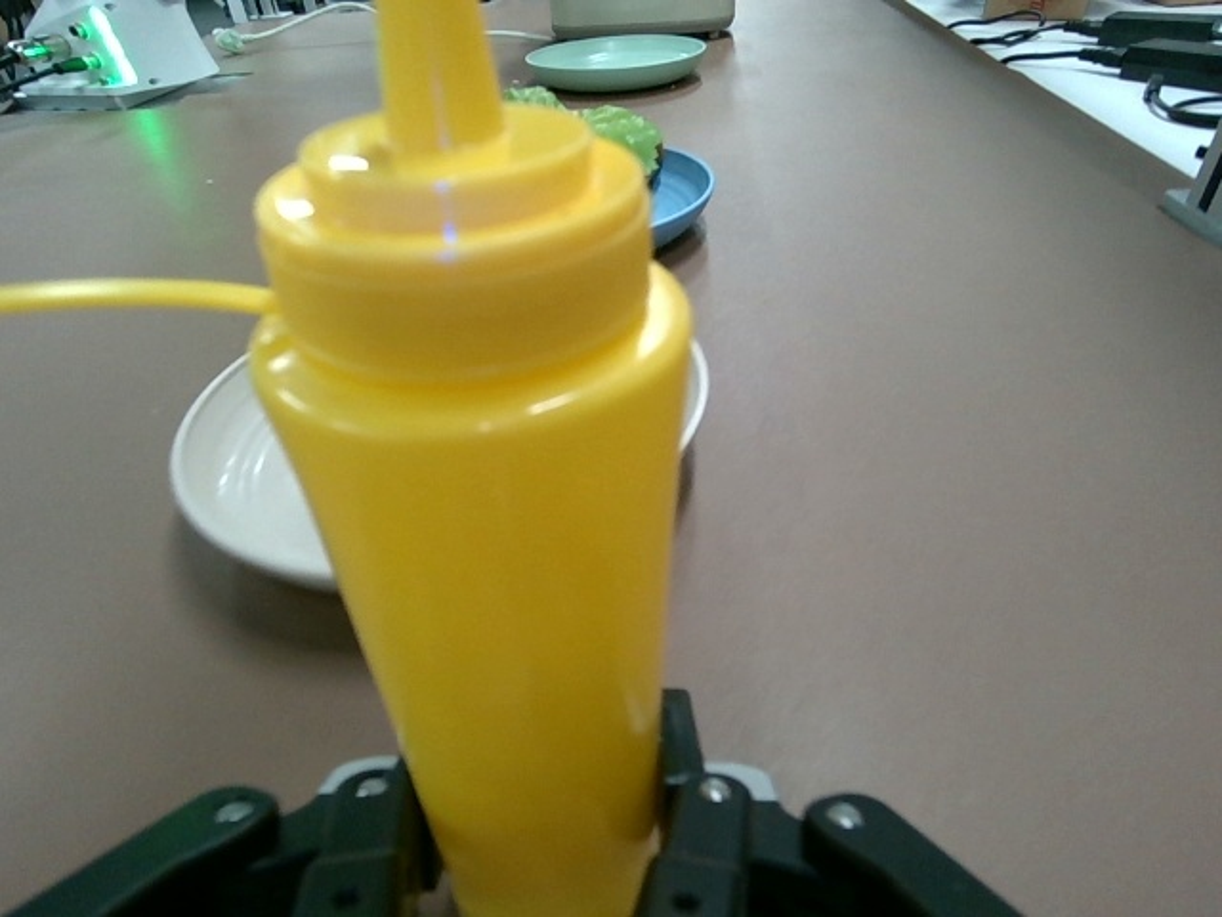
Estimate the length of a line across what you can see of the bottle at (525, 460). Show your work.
Real span ≈ 4.0 cm
Endpoints: (286, 451), (678, 466)
Span in the image = √((678 - 286)² + (466 - 451)²) = 392 px
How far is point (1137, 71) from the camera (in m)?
0.71
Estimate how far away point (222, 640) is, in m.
0.23
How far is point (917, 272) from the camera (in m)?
0.40
